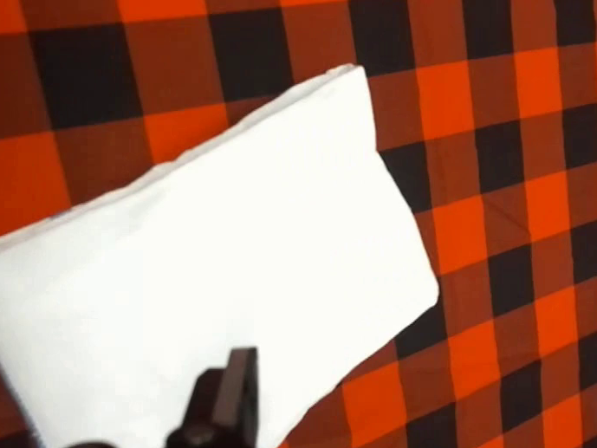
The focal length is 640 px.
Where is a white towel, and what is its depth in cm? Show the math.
Location: (253, 249)
Endpoints: (18, 402), (406, 206)
Size in pixels = √((406 - 18)² + (402 - 206)²) = 435 px
Physical size ≈ 21.6 cm
Distance = focal length × physical size / size in pixels = 640 × 21.6 / 435 = 31.8 cm
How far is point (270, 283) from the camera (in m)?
0.317
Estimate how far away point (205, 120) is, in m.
0.300
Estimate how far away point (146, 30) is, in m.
0.282
